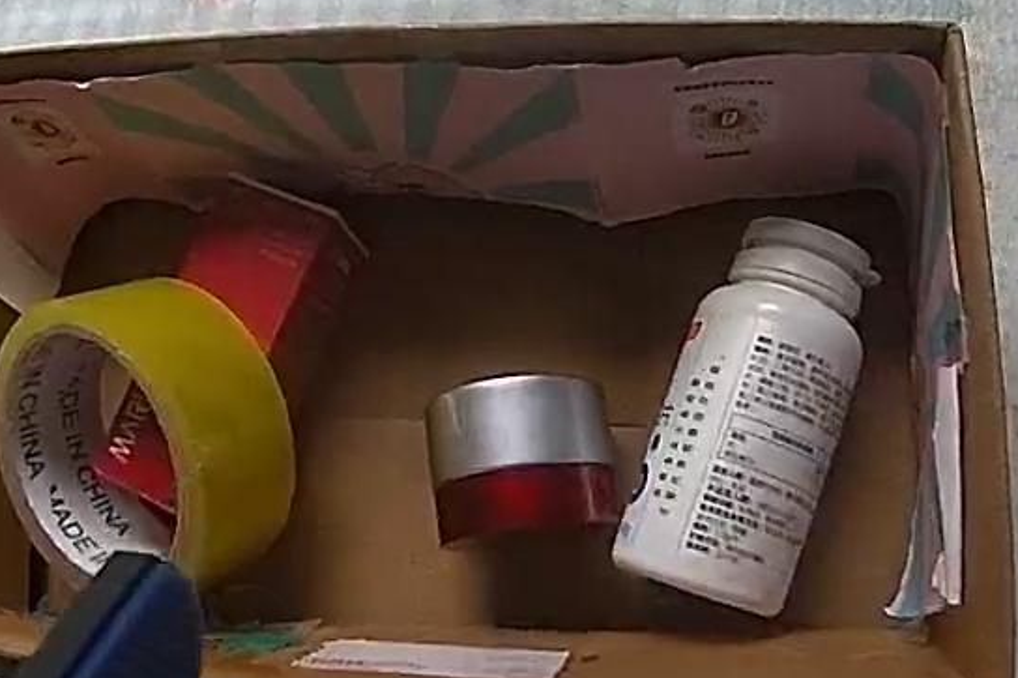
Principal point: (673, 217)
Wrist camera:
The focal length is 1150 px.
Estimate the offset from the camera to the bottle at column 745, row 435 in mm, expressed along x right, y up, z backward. (17, -51, -301)
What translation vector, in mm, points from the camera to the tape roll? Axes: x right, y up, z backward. (-130, -42, -298)
